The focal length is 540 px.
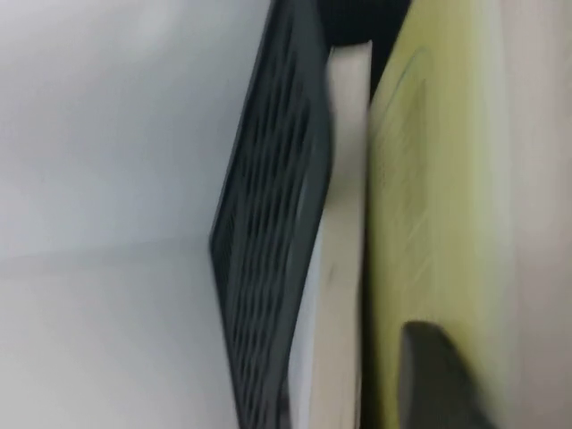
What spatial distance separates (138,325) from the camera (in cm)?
41.1

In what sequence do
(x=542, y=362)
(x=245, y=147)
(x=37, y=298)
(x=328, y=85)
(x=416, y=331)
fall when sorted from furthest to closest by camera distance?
(x=37, y=298), (x=245, y=147), (x=328, y=85), (x=416, y=331), (x=542, y=362)

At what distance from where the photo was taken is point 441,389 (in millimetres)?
81

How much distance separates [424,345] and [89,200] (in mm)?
296

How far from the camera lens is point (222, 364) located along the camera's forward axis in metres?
0.414

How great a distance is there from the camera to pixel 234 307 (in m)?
0.364

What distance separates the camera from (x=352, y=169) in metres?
0.169

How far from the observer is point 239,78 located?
27.2 cm

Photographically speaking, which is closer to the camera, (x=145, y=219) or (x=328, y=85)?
(x=328, y=85)

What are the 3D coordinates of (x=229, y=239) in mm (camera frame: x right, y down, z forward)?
(-36, 12, 360)

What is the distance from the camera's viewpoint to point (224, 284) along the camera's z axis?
39.4 cm

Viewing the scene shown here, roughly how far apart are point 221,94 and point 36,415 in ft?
0.828

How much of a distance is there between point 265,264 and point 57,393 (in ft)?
0.674

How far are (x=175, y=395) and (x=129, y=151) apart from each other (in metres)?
0.189

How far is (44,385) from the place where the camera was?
0.375 metres

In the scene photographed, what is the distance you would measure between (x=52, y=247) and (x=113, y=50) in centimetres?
20.4

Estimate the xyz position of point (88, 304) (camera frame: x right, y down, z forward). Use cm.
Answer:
(-14.5, 6.2, 40.8)

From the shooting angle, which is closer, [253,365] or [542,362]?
[542,362]

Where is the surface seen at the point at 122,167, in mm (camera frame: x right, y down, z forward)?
(-95, -32, 323)

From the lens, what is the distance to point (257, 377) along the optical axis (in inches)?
12.08

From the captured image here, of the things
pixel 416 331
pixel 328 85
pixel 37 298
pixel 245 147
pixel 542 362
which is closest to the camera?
pixel 542 362

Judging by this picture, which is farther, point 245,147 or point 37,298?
point 37,298

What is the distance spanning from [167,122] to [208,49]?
57 mm
